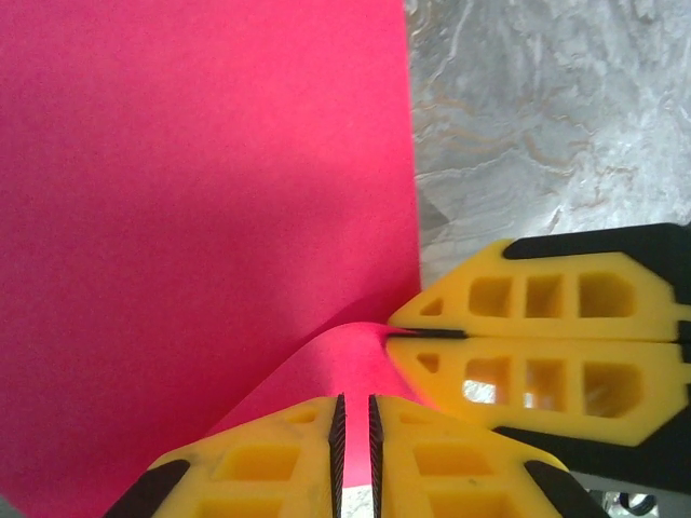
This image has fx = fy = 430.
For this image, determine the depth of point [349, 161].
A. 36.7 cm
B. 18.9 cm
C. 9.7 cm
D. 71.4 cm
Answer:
C
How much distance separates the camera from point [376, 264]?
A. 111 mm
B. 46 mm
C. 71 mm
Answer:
A
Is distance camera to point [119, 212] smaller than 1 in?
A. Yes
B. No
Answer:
B
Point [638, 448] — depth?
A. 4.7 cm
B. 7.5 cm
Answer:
B
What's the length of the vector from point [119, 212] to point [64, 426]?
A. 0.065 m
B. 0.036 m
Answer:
B
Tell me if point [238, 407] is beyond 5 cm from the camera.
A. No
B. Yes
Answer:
B
